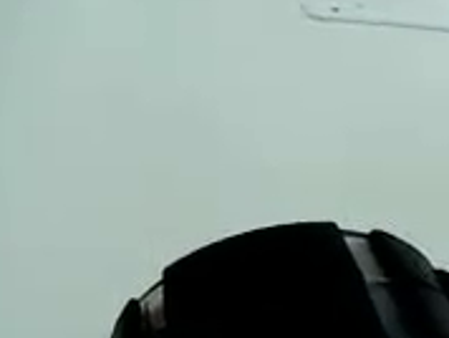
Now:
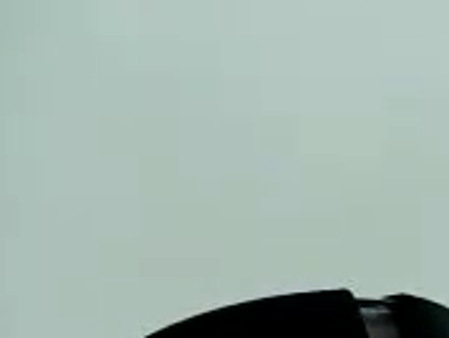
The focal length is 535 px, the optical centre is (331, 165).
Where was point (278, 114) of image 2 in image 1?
[253, 135]
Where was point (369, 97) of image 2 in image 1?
[337, 120]
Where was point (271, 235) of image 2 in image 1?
hidden
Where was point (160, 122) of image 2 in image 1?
[143, 141]
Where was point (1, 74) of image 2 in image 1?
out of view
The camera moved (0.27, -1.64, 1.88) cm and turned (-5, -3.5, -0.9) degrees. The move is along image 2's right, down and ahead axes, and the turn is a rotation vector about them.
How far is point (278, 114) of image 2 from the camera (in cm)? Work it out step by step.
Same point in image 1: (253, 135)
Lens distortion: small
Without the rotation = (253, 135) rotated by (5, 3.5, 0.9) degrees = (286, 87)
Shift in y = 87 - 114 = -27 px
Pixels from centre = 87 - 165 = -78 px
Depth = (focal length · move down - pixels from centre · move ahead) / shift = (535 · (-1.64) - (-78) · 1.88) / (-27) = (-877.4 - (-146.64)) / (-27) = -730.76 / (-27) = 27.1 cm
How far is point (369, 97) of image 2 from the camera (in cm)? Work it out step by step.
Same point in image 1: (337, 120)
Lens distortion: small
Without the rotation = (337, 120) rotated by (5, 3.5, 0.9) degrees = (371, 73)
Shift in y = 73 - 97 = -24 px
Pixels from centre = 73 - 165 = -92 px
Depth = (focal length · move down - pixels from centre · move ahead) / shift = (535 · (-1.64) - (-92) · 1.88) / (-24) = (-877.4 - (-172.96)) / (-24) = -704.44 / (-24) = 29.4 cm
